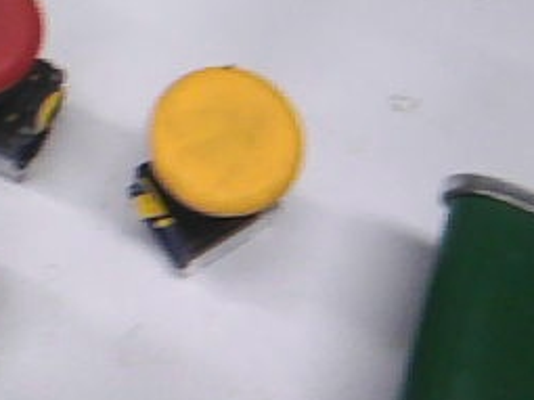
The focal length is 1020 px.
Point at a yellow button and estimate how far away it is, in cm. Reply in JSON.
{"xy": [227, 137], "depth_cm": 24.6}
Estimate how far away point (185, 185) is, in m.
0.241
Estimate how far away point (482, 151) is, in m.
0.334
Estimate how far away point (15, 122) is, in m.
0.278
